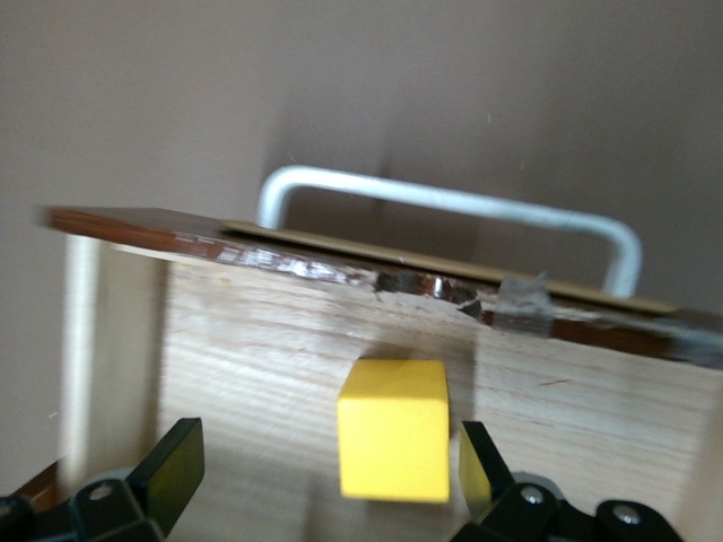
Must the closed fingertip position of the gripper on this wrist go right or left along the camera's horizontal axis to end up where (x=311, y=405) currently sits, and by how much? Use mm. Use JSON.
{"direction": "left", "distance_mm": 20}

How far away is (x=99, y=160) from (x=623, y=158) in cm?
41.7

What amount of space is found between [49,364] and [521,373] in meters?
0.44

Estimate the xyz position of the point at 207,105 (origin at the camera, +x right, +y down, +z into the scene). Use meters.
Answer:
(-0.126, -0.134, 0.349)

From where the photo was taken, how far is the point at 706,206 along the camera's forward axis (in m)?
0.30

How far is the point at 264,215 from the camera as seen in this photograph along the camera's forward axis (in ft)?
0.67

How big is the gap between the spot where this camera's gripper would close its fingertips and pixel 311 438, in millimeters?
105

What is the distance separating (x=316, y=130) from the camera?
338 mm

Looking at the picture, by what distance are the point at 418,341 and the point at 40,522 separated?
17.3cm

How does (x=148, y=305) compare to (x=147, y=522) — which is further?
(x=148, y=305)

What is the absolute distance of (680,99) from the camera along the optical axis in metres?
0.29

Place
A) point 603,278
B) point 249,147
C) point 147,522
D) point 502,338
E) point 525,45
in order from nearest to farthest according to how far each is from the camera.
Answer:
point 147,522
point 502,338
point 525,45
point 603,278
point 249,147

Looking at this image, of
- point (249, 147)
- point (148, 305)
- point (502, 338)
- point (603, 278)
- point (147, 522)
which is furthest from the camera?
point (249, 147)

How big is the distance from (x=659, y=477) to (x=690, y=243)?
0.17 m

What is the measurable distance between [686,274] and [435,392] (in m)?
0.24

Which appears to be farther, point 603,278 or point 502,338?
point 603,278

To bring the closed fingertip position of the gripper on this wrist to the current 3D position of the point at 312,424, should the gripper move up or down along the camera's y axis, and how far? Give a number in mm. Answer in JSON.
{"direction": "down", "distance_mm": 29}

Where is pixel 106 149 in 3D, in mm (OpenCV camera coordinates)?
(-221, -106, 371)

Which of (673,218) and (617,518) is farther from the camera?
(673,218)

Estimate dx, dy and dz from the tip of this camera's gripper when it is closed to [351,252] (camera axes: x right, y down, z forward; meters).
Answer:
(0.005, -0.069, 0.025)

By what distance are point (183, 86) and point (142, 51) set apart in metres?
0.04

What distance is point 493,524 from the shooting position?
0.09 m

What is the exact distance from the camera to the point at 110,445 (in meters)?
0.24

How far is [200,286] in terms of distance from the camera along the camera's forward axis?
25.1cm

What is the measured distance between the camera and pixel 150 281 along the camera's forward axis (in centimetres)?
24.8

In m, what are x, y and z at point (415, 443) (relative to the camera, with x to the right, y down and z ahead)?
(0.022, 0.075, 0.193)

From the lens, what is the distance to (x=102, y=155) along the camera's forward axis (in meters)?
0.37
